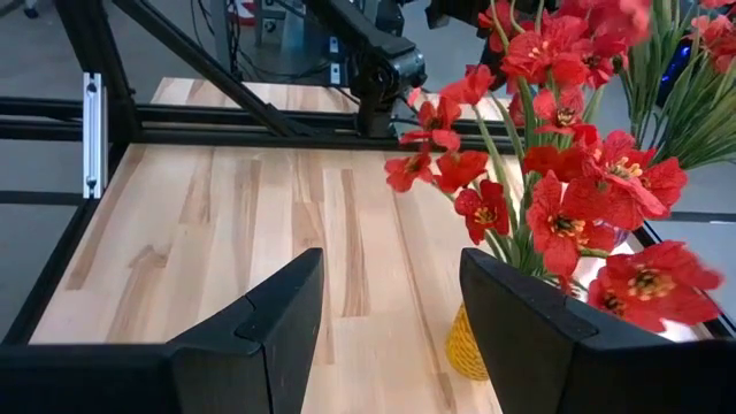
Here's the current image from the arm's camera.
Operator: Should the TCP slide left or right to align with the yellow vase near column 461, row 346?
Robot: That's right.
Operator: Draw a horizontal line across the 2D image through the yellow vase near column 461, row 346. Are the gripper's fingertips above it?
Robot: Yes.
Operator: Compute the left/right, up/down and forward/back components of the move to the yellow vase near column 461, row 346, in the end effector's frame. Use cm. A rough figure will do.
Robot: The fingertips will meet the yellow vase near column 461, row 346 after a gripper-frame move of 8 cm right, 19 cm down and 18 cm forward.
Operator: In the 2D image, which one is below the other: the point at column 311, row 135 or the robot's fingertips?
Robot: The robot's fingertips appear below the point at column 311, row 135 in the 2D image.
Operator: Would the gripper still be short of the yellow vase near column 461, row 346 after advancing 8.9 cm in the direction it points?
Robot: yes
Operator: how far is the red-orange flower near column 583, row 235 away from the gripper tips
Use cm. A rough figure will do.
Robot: The fingertips are 11 cm from the red-orange flower near column 583, row 235.
